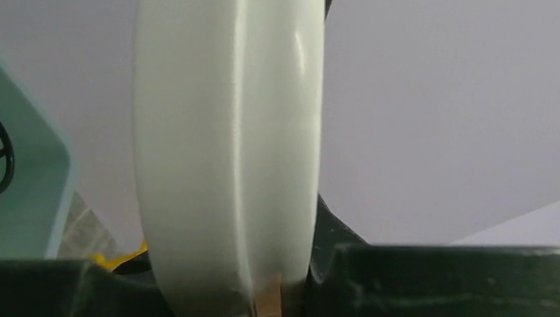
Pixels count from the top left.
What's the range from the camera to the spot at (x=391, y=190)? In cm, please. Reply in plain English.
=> The spot at (x=391, y=190) has a depth from the camera of 77.3cm.
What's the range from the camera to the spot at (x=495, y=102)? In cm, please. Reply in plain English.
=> The spot at (x=495, y=102) has a depth from the camera of 70.9cm.
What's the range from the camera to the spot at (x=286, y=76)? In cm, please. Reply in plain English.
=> The spot at (x=286, y=76) has a depth from the camera of 6.1cm.
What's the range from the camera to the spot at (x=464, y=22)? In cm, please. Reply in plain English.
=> The spot at (x=464, y=22) has a depth from the camera of 62.0cm.
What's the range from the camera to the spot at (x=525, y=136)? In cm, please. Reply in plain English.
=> The spot at (x=525, y=136) has a depth from the camera of 76.0cm.
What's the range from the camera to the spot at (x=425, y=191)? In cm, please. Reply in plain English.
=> The spot at (x=425, y=191) has a depth from the camera of 79.0cm.
